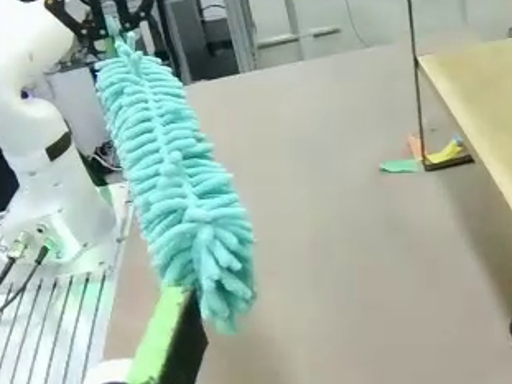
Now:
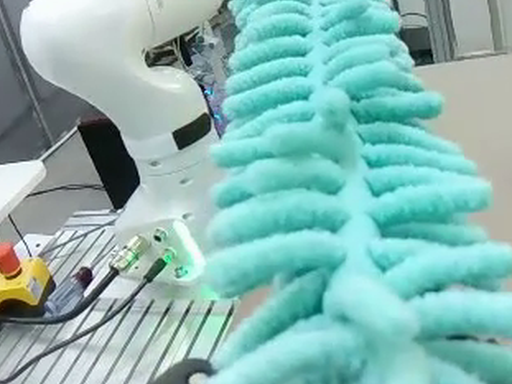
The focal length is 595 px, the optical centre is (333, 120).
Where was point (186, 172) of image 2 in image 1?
[58, 178]
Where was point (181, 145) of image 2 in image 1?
[52, 158]
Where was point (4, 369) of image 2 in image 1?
out of view
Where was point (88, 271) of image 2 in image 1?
out of view
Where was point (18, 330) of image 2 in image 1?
out of view
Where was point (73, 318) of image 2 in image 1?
out of view
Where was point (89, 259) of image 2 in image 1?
out of view
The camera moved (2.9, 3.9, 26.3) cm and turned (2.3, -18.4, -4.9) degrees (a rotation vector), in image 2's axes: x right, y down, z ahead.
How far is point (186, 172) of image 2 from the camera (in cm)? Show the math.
In image 1: (58, 178)
Lens distortion: too large to triangulate
Estimated depth ≈ 69.3 cm
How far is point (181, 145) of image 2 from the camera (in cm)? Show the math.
In image 1: (52, 158)
Lens distortion: too large to triangulate
Estimated depth ≈ 68.6 cm
